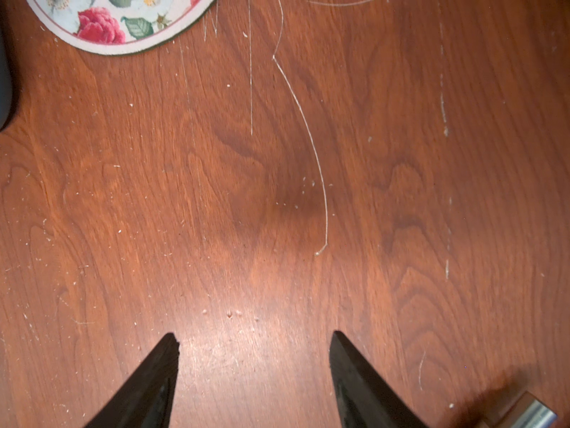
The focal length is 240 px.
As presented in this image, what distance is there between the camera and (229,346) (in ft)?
0.524

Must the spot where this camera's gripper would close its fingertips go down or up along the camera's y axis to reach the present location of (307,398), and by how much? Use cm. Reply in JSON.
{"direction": "down", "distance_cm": 6.2}

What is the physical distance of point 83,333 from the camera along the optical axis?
165mm

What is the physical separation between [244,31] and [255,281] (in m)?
0.144

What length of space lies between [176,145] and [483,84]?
17.6 centimetres

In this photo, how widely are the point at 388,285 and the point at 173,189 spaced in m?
0.145

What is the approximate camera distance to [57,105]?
150mm

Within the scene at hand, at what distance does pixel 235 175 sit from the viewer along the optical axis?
14.9 cm

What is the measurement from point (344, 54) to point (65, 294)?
9.65 inches

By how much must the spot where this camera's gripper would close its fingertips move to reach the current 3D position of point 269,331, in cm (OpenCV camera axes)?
(0.0, 2.1, 6.2)

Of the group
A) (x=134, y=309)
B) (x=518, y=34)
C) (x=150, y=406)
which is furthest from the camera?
(x=134, y=309)

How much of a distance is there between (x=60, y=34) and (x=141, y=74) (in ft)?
0.214

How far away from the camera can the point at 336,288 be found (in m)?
0.152

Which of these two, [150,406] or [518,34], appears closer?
[150,406]

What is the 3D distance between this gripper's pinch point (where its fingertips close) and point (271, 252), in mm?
63

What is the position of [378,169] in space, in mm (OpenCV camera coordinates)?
(53, -24, 145)

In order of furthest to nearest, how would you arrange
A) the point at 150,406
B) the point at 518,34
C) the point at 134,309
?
the point at 134,309
the point at 518,34
the point at 150,406

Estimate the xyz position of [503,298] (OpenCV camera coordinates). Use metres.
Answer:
(0.119, 0.043, 0.148)

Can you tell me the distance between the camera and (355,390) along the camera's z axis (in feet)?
0.234

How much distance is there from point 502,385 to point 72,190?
0.964ft

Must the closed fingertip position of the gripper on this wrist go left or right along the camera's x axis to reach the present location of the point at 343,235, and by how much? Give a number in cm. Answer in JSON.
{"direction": "right", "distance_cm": 4.5}

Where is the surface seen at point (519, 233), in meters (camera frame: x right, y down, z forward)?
(0.124, 0.010, 0.145)

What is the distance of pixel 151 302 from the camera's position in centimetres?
16.0

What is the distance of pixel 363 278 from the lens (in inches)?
5.93

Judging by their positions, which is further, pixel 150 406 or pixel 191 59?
pixel 191 59

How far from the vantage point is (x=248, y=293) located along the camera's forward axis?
155mm

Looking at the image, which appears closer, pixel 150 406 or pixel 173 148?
pixel 150 406
